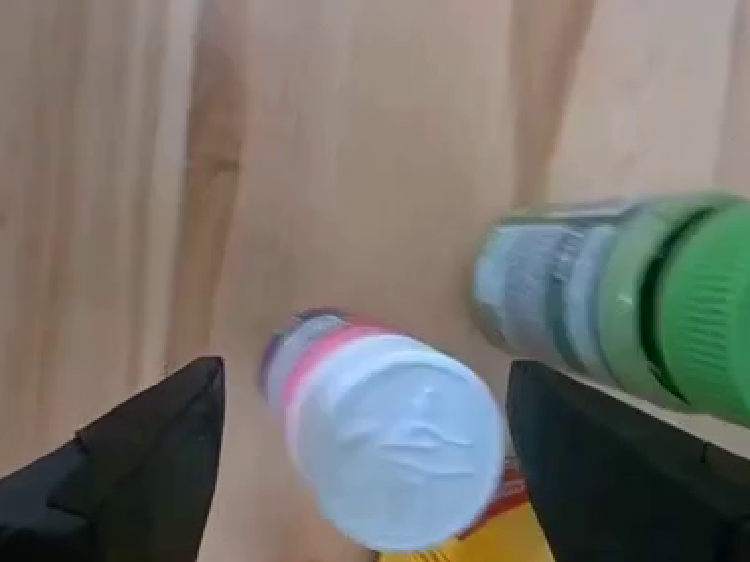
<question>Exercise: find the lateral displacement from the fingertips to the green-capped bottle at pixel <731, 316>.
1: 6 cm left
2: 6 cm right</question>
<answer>2</answer>
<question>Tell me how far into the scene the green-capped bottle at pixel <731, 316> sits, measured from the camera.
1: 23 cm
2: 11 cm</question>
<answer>2</answer>
